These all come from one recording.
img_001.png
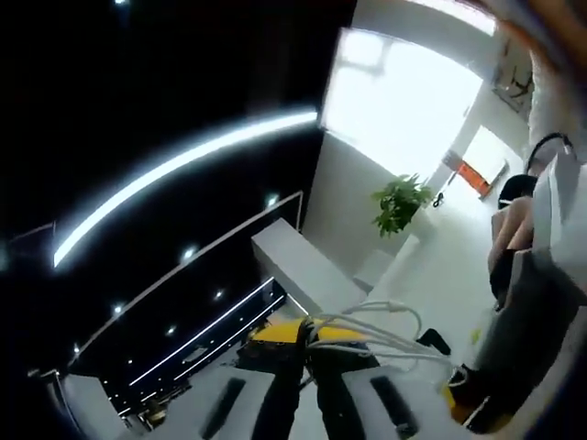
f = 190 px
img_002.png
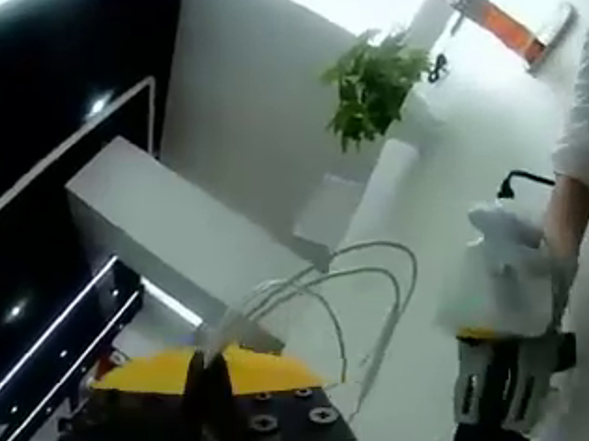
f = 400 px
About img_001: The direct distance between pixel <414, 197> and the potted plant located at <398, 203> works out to 0.08 m.
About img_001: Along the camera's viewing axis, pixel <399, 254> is 1.26 m out.
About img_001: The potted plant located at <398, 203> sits 0.83 m from the camera.
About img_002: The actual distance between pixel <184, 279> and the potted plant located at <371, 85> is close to 2.19 m.
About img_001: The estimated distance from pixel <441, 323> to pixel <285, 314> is 5.61 m.
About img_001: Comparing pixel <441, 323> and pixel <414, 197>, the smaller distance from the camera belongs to pixel <441, 323>.
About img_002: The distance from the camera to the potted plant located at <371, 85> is 0.97 m.
